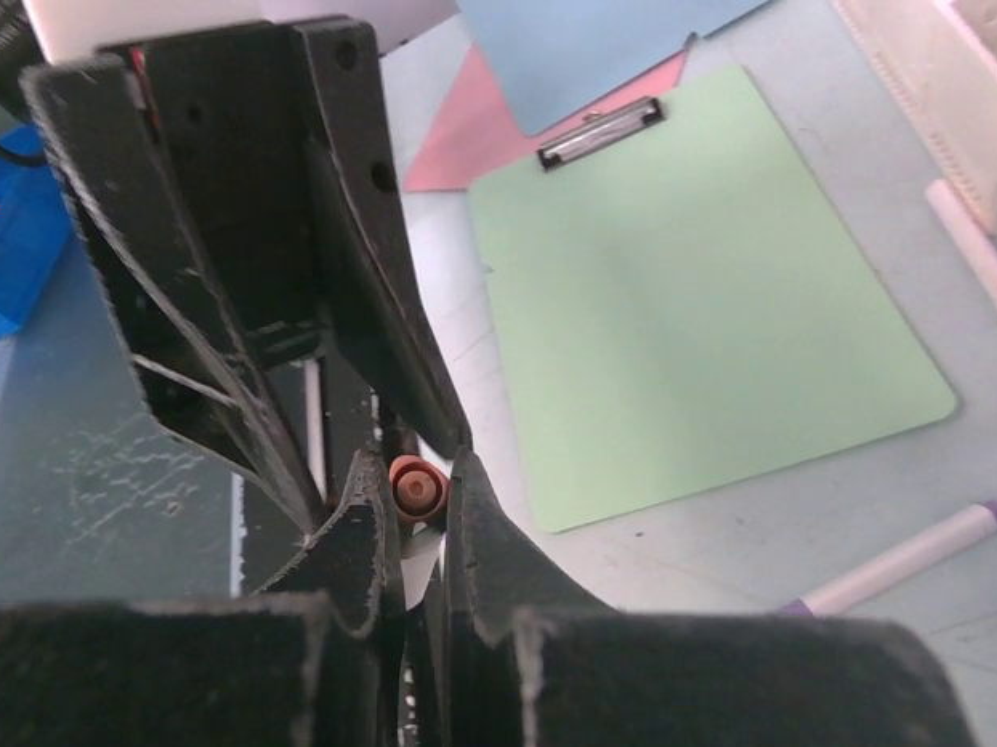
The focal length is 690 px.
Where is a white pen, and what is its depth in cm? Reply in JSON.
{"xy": [981, 520], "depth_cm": 29.9}
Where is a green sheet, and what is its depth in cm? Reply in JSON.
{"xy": [718, 359], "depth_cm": 39.7}
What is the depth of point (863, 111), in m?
0.434
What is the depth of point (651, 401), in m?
0.404
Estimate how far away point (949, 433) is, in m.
0.326
